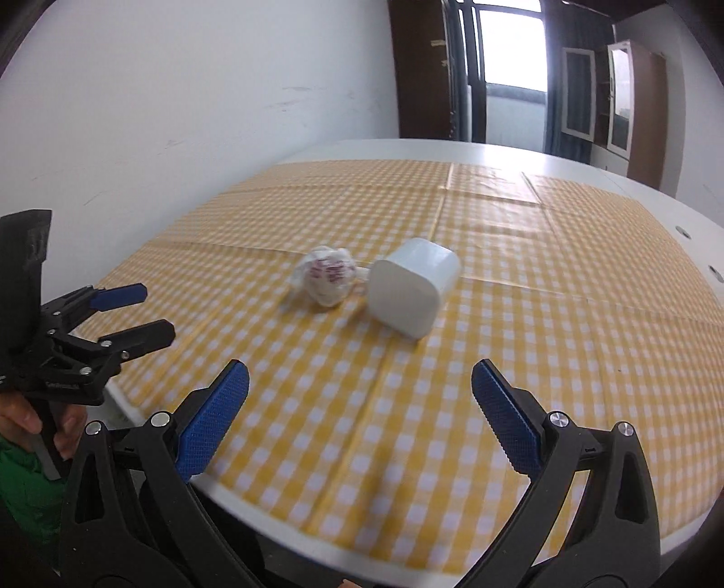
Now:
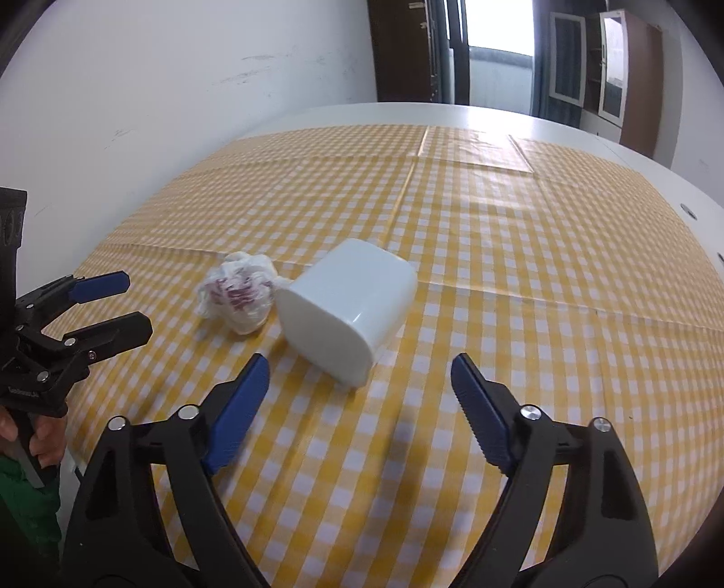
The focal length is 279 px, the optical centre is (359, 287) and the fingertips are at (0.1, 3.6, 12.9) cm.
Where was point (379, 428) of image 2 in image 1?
[437, 365]
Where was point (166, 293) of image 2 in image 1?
[241, 280]
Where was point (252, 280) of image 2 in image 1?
[343, 262]
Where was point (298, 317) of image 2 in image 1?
[384, 285]
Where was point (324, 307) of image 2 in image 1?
[409, 271]
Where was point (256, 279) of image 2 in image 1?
[345, 262]
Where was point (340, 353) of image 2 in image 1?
[413, 311]
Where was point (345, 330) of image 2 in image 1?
[422, 285]
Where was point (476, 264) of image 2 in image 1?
[496, 267]
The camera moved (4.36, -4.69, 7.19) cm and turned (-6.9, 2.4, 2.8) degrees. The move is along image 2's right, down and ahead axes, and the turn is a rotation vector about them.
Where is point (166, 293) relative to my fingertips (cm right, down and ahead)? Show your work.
Same point in image 1: (241, 280)
Lens distortion: too large to triangulate
Depth by eye ≈ 24.4 cm
Right of the camera ≈ -20.4 cm
Down from the camera ≈ 0.6 cm
From the fingertips = (right, down, depth) - fingertips = (-20.4, 0.6, 24.4) - (0.1, 3.6, 12.9) = (-20.5, -3.0, 11.5) cm
If I closed now, would that point be between the fingertips? no
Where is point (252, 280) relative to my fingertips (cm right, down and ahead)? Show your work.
Same point in image 1: (343, 262)
Lens distortion: too large to triangulate
Depth by eye ≈ 16.9 cm
Right of the camera ≈ -6.9 cm
Down from the camera ≈ -0.4 cm
From the fingertips = (right, down, depth) - fingertips = (-6.9, -0.4, 16.9) - (0.1, 3.6, 12.9) = (-7.0, -4.0, 4.0) cm
If I closed now, would that point be between the fingertips? no
